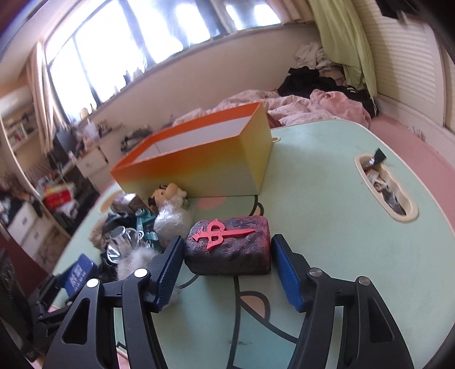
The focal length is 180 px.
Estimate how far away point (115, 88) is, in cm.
113.3
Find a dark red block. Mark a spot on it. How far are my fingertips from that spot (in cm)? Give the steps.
Where the fingertips would meet: pixel (228, 241), depth: about 12.9 cm
Dark red block: pixel (229, 247), depth: about 10.9 cm
Forward = object depth - fingertip depth = 10.9 - 12.9 = -2.0 cm
Right of the fingertips: about 0.0 cm
Down from the fingertips: about -0.2 cm
Total distance = sqrt(forward^2 + right^2 + down^2) = sqrt((-2.0)^2 + 0.0^2 + (-0.2)^2) = 2.0 cm
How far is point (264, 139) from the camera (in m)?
0.210
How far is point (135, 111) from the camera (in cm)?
125.4
